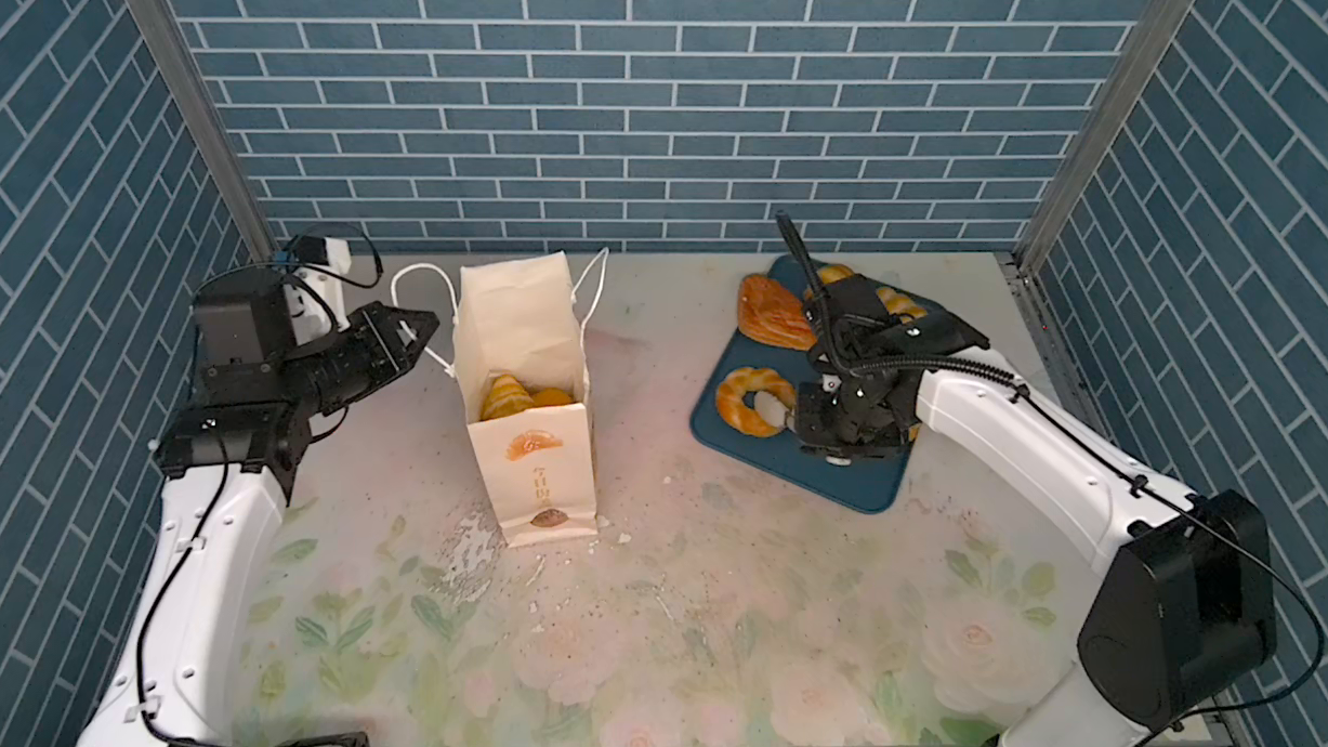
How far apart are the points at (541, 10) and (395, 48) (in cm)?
19.7
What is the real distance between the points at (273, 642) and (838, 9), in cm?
97.9
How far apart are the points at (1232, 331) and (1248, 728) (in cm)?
42.3
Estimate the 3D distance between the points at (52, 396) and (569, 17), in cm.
70.2
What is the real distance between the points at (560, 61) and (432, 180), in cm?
28.4
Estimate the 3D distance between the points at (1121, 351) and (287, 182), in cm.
119.5
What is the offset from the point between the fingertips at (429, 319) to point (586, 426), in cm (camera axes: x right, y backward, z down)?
15.2, 0.6, 10.2
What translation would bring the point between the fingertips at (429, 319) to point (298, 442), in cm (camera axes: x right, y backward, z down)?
-4.7, 19.8, 9.0
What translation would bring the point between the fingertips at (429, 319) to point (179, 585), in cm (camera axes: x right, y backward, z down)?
-6.9, 31.3, 15.6
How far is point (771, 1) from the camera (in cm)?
96.2
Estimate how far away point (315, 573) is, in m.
0.919
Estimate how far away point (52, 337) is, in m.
0.799
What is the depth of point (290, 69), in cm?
103.8
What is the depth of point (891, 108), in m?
1.085
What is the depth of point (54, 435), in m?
0.803
